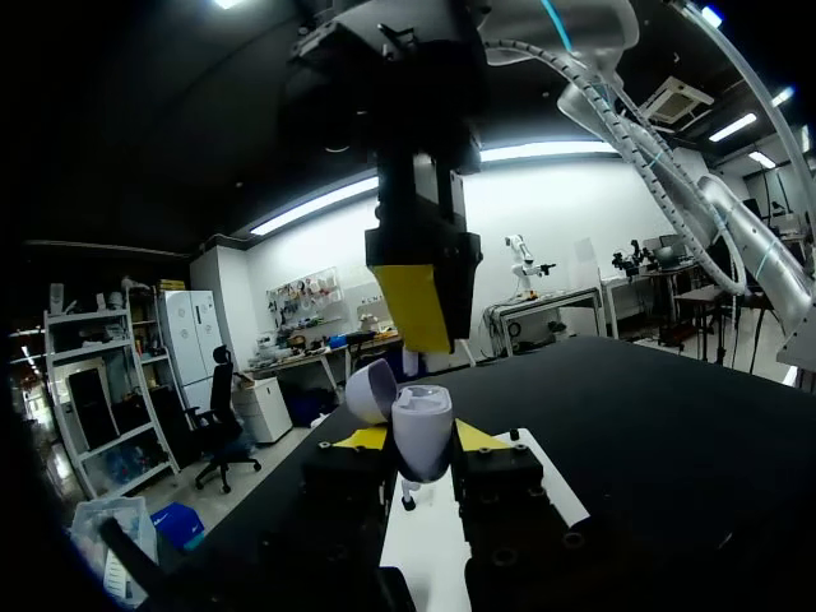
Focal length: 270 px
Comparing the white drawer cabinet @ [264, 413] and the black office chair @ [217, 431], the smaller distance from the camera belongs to the black office chair.
